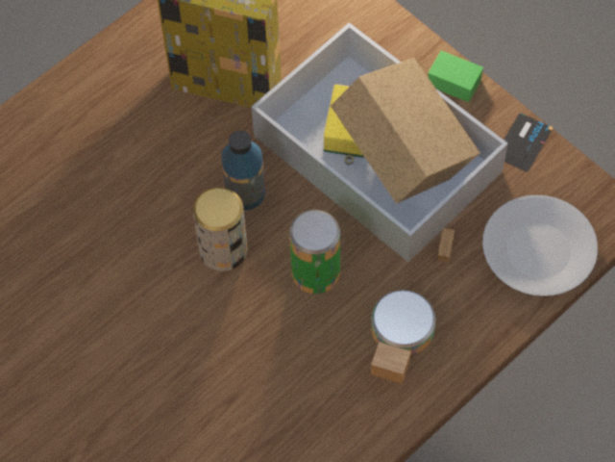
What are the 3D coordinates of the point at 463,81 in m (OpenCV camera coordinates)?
(0.226, -0.216, 2.227)

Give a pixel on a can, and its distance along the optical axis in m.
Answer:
[220,229], 2.014 m

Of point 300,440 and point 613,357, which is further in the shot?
point 613,357

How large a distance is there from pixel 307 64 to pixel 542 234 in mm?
411

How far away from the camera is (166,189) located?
85.98 inches

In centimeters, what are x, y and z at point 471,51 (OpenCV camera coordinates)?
(32.9, -36.0, 309.0)

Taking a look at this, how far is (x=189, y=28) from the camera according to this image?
6.947 feet

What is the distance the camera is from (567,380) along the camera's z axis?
273.8 centimetres

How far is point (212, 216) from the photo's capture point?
202.1cm

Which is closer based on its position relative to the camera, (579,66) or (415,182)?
(415,182)

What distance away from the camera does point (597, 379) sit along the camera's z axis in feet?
8.984

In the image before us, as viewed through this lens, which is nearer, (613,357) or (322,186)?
(322,186)

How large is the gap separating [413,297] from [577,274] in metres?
0.229

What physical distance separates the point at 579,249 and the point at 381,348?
319 mm

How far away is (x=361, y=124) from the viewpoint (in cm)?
209.2

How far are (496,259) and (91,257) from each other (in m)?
0.558

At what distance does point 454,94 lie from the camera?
7.380 ft

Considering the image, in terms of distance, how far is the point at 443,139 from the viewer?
2.102 m
